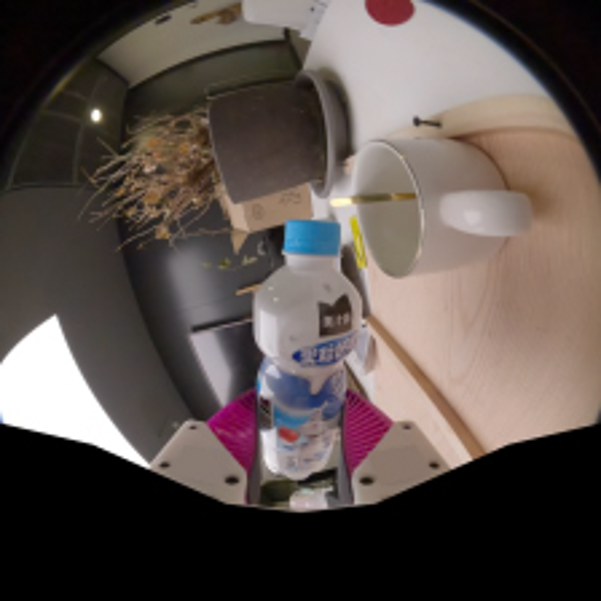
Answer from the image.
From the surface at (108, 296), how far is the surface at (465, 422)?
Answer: Roughly 2.78 m.
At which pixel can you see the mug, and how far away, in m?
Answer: (425, 202), 0.08 m
